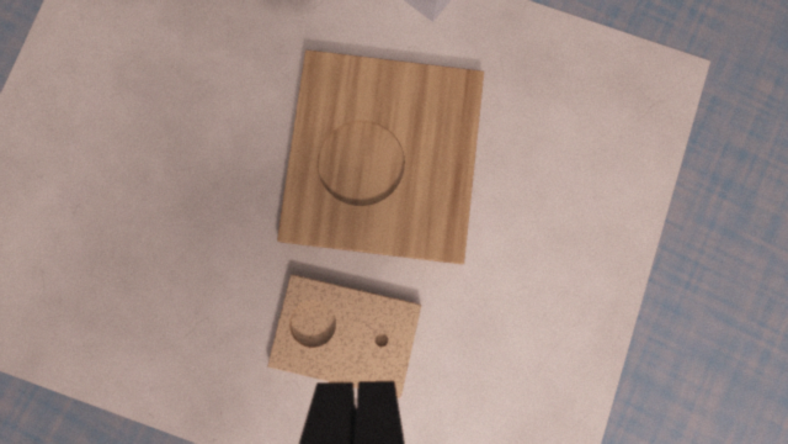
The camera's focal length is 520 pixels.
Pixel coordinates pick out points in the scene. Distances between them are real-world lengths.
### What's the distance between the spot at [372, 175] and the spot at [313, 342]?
92 mm

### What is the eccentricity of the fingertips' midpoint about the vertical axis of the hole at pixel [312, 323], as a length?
33 mm

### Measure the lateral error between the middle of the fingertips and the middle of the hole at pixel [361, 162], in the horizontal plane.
93 mm

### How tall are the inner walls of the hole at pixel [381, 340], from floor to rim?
6 mm

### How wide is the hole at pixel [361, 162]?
46 mm

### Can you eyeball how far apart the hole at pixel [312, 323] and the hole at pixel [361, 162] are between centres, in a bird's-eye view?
87 mm

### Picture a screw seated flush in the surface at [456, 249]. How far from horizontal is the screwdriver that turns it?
90°

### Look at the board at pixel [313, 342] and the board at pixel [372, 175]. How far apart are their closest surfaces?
16 mm

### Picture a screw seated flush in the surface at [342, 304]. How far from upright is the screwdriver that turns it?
0°

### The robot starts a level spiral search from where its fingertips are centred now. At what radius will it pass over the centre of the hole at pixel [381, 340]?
4 mm

